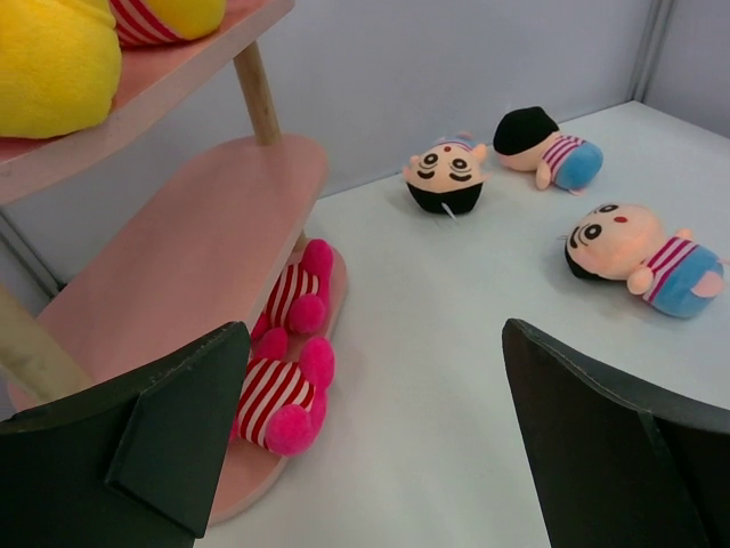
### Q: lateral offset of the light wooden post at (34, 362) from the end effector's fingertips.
Around 18.9 cm to the left.

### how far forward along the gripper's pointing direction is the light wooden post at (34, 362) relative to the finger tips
The light wooden post at (34, 362): 3.8 cm.

